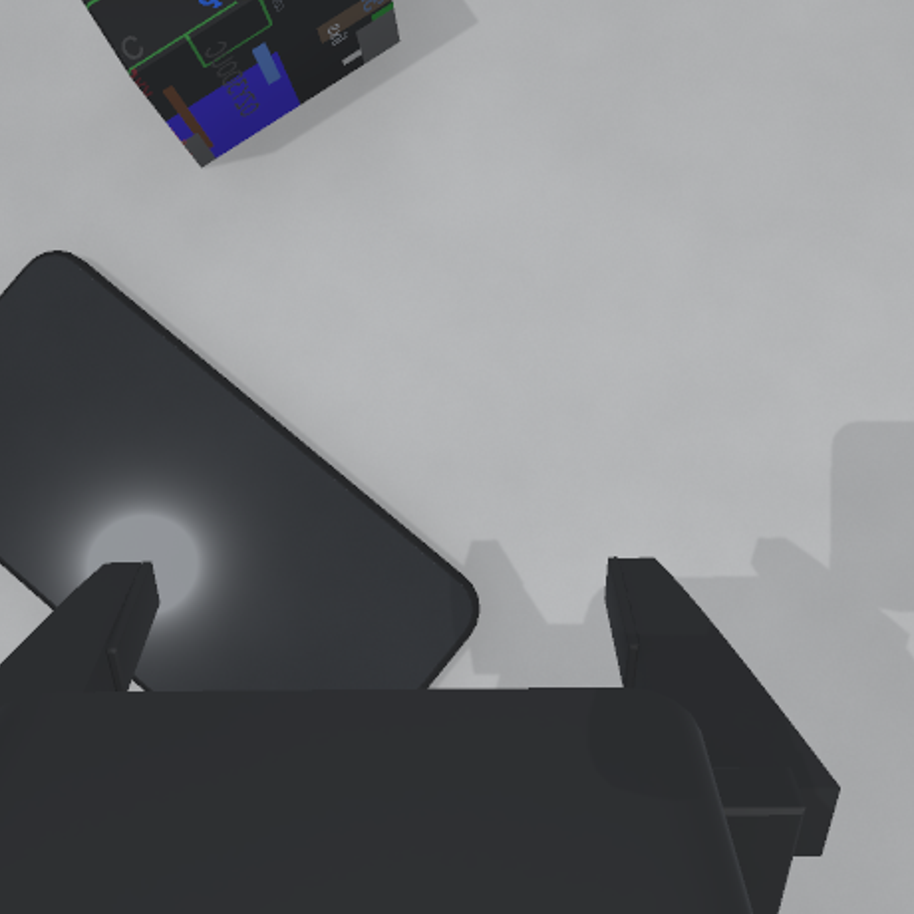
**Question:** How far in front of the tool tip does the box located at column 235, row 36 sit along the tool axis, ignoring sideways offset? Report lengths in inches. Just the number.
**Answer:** 5.3

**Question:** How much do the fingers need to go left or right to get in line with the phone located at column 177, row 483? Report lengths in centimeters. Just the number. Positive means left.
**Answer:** 6.0

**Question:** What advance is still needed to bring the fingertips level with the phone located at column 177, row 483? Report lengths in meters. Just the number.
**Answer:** 0.106

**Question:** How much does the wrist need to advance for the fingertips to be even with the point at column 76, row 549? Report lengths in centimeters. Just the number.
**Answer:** 9.6

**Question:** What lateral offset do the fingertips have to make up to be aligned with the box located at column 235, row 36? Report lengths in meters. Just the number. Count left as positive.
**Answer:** 0.039

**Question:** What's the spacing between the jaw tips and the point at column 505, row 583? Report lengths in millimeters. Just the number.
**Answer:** 123

